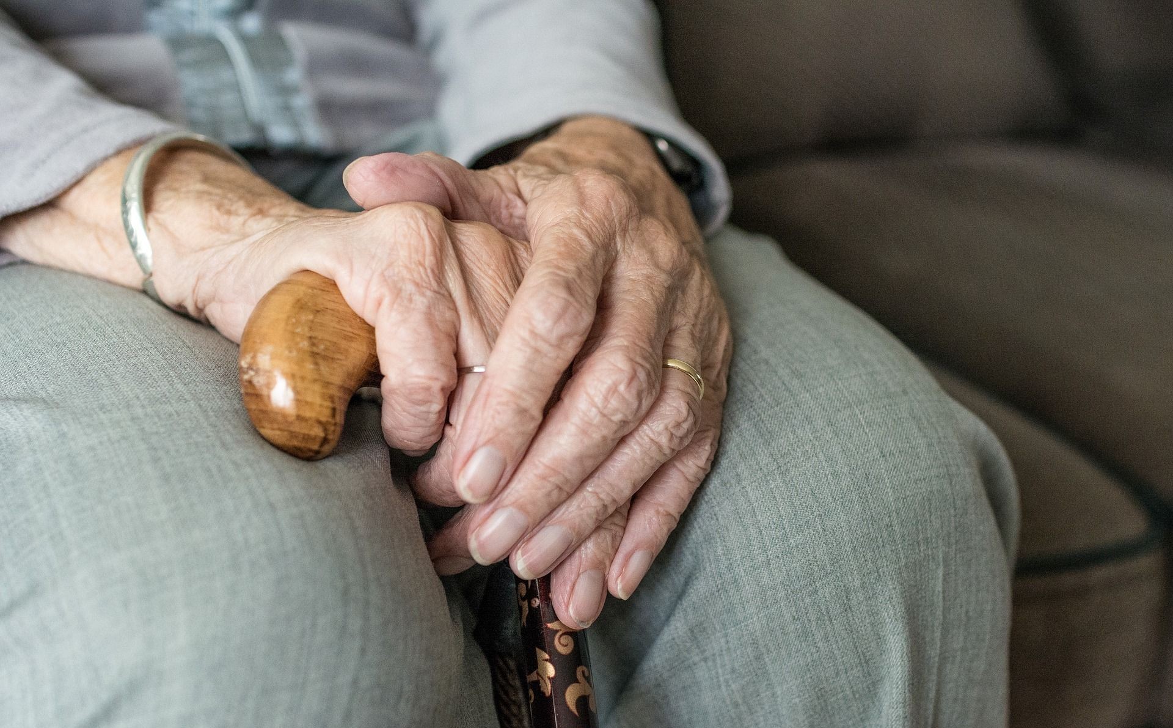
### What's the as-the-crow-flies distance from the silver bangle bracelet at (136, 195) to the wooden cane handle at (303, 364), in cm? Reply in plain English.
The distance from the silver bangle bracelet at (136, 195) to the wooden cane handle at (303, 364) is 13.8 cm.

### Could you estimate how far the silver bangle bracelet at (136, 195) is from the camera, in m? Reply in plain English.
From where the picture was taken, the silver bangle bracelet at (136, 195) is about 0.429 m away.

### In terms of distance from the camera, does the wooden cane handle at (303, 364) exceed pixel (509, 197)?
no

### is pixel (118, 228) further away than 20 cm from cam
yes

